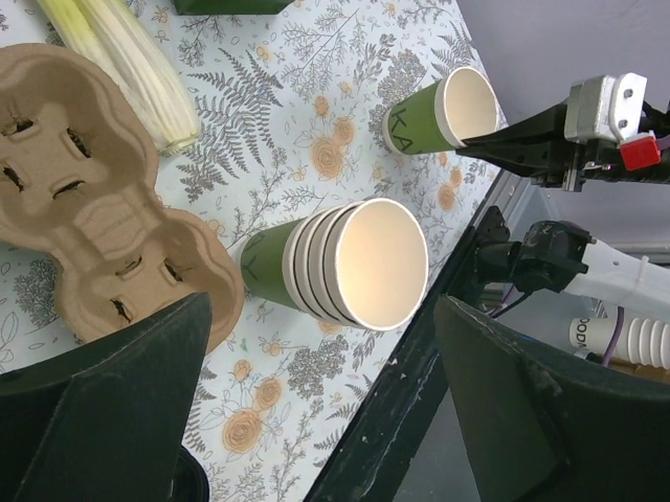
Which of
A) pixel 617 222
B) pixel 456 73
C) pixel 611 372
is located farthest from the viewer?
pixel 617 222

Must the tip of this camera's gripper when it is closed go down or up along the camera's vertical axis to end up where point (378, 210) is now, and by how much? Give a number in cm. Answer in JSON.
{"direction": "up", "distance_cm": 4.8}

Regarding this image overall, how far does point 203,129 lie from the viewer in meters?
0.361

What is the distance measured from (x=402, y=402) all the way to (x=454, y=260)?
8.41 inches

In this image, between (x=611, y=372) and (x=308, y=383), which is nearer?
(x=611, y=372)

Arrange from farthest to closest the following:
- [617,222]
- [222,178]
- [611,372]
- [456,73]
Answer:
[617,222] → [456,73] → [222,178] → [611,372]

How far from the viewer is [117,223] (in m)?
0.251

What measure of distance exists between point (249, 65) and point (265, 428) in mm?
350

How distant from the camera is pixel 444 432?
0.583 meters

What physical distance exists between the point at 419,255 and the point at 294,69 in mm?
250

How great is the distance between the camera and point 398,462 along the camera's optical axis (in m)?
0.519

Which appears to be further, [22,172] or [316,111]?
[316,111]

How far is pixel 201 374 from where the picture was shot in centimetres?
35.8

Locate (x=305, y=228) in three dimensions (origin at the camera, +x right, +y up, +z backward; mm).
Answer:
(-14, 17, -274)

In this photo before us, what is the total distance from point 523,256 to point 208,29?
0.448m

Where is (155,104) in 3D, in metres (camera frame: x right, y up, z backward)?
(-0.123, 0.109, -0.294)

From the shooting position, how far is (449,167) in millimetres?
594

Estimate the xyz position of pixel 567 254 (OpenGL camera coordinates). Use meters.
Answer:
(0.302, 0.000, -0.510)

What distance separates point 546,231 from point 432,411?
0.933 ft

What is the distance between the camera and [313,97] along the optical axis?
0.438m

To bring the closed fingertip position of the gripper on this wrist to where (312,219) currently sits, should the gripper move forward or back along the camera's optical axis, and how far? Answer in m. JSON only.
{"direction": "forward", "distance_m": 0.127}

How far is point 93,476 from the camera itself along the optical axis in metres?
0.076

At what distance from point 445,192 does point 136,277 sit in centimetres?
43.5

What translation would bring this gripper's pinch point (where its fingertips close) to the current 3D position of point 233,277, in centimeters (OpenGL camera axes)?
(-6.7, 0.1, -15.2)

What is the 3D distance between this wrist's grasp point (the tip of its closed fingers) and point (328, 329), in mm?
306

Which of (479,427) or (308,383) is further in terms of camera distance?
(308,383)

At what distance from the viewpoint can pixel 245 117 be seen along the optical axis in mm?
387
